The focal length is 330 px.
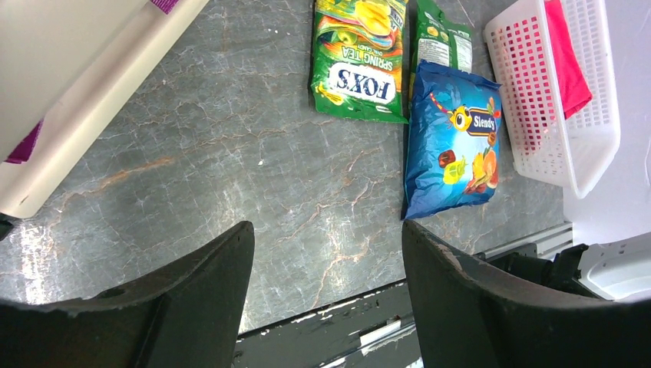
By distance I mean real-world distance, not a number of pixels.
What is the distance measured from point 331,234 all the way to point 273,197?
82mm

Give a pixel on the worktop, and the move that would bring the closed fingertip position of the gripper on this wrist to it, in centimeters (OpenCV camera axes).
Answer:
(231, 169), offset (-8.9, -3.2, 15.5)

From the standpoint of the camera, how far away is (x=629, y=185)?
2.247 feet

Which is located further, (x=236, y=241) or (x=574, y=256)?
(x=574, y=256)

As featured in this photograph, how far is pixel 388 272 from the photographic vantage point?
423mm

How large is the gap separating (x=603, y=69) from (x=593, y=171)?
201mm

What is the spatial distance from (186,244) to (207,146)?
0.286ft

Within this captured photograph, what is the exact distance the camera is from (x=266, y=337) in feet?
1.07

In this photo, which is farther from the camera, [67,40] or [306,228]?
[306,228]

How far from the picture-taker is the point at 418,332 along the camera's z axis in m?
0.12

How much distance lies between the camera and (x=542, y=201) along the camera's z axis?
685 millimetres

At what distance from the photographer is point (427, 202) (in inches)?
16.92

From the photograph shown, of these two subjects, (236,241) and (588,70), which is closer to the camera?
(236,241)

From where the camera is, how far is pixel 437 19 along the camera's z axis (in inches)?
17.45

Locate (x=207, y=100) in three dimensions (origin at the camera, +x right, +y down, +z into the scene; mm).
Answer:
(-108, -75, 291)

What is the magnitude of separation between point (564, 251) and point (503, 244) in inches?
3.69

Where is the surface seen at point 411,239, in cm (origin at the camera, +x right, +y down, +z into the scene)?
(3.1, 2.1, 12.8)

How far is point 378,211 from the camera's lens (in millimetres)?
411
